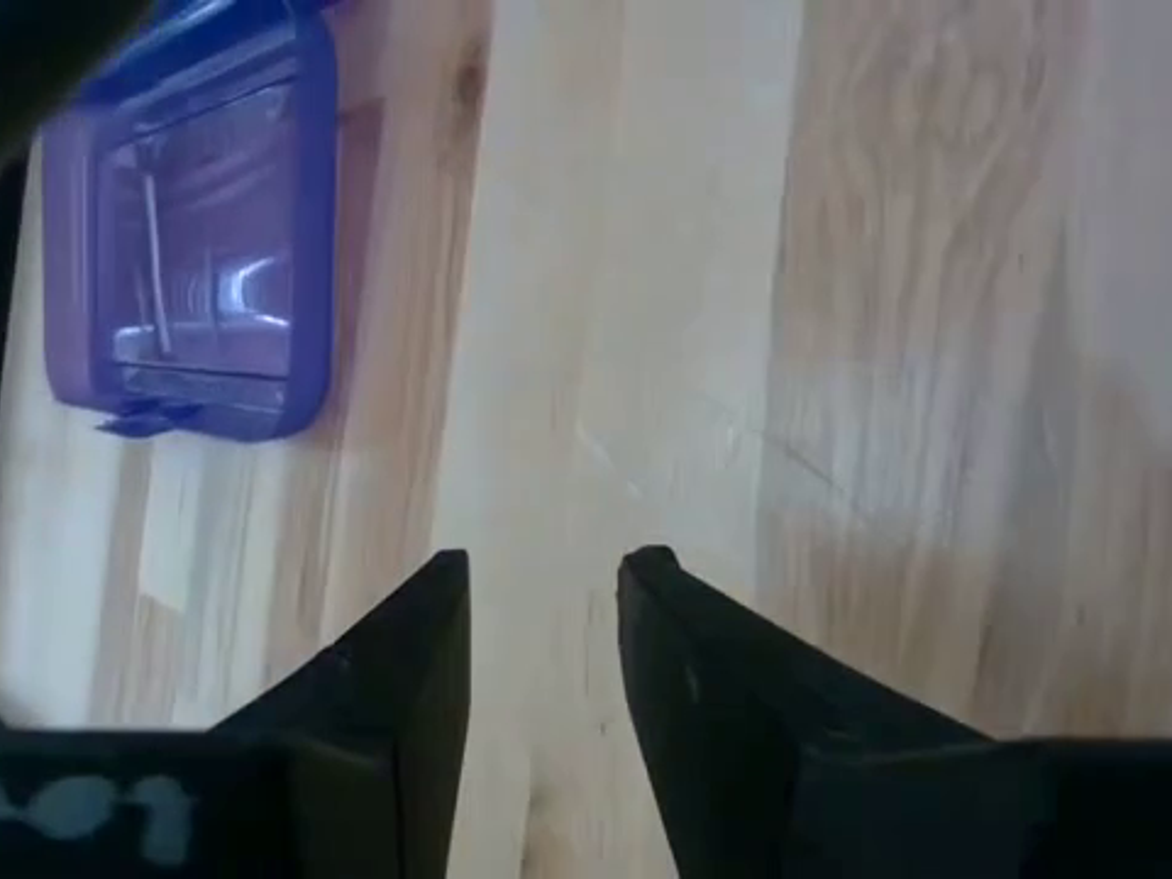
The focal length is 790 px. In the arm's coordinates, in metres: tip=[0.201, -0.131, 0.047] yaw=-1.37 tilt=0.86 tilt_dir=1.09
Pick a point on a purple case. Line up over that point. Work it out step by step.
Purple case: pixel (191, 142)
Spot straight below the gripper: (743, 577)
Offset right in the image ≈ -0.217 m
Offset up in the image ≈ 0.172 m
Image right, in the arm's axes = (cos(yaw), sin(yaw)) = (cos(-1.37), sin(-1.37)) = (0.199, -0.980)
Image up, in the arm's axes = (-sin(yaw), cos(yaw)) = (0.980, 0.199)
Move = offset right * image right + offset up * image up = -0.217 * (0.199, -0.980) + 0.172 * (0.980, 0.199) = (0.125, 0.247) m
New position = tip + move = (0.201, -0.131) + (0.125, 0.247) = (0.326, 0.116) m
Distance to move = sqrt(0.125^2 + 0.247^2) = 0.277 m
Lined up to begin with (within 0.02 m)? 0.277 >= 0.02, so no
